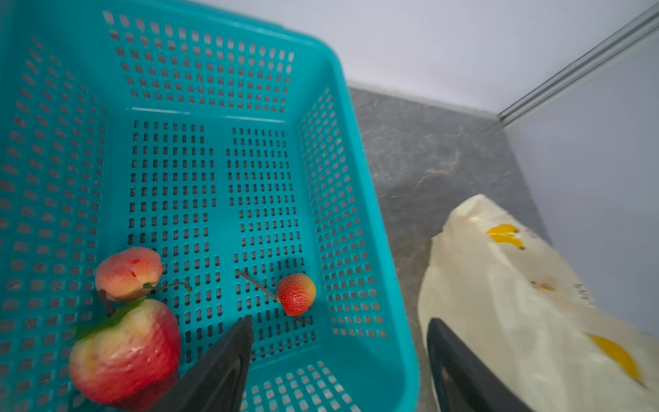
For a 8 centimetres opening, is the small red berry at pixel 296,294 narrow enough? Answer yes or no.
yes
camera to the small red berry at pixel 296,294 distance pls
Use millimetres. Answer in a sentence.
The small red berry at pixel 296,294 has a depth from the camera of 231 millimetres.
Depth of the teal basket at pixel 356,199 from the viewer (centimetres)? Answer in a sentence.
The distance from the camera to the teal basket at pixel 356,199 is 23.0 centimetres.
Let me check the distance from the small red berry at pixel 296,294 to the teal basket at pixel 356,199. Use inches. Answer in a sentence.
The teal basket at pixel 356,199 lies at a distance from the small red berry at pixel 296,294 of about 4.2 inches.
